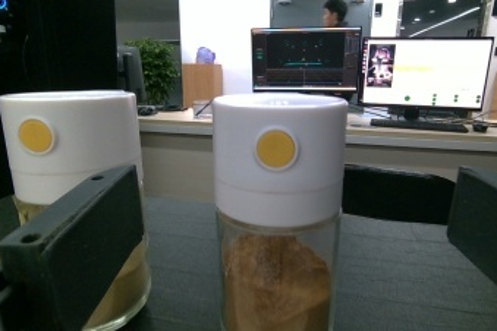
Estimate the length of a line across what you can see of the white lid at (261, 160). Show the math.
Real size ≈ 5.3 cm
Endpoints: (214, 160), (343, 160)
Apparent size = 343 - 214 = 129 px
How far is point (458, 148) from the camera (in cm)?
137.8
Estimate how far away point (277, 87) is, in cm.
183.3
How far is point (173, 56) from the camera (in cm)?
473.4
